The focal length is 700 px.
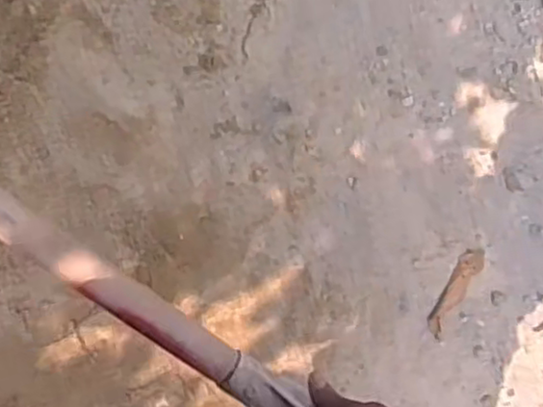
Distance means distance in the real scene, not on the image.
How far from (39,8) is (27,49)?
0.095 m

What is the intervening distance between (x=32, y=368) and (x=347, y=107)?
33.65 inches

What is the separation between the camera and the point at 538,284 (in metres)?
1.540

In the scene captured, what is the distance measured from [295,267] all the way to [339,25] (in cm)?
58.2

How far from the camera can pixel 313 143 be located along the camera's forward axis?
154.2 cm

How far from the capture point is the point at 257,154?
1529mm

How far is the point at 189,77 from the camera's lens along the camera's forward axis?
1532 mm

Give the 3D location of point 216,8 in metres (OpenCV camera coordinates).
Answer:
(-0.126, -0.445, 1.572)

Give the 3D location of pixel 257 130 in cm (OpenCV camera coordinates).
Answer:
(-3.1, -16.2, 154.0)

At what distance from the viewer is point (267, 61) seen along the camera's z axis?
1.580m

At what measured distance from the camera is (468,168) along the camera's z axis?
1.570 metres

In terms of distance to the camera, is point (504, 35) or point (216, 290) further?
point (504, 35)

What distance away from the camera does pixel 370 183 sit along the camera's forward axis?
153.5 centimetres

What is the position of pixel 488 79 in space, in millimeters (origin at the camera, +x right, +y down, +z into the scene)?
(505, -289, 1604)

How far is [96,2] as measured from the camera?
147.7 centimetres

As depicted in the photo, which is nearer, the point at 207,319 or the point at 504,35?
the point at 207,319

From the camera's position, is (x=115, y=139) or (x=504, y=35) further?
(x=504, y=35)

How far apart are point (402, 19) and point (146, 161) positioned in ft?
2.267

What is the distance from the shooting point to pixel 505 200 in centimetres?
156.5

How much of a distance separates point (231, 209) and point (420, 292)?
1.463 ft

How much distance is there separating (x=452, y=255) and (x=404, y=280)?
122 mm
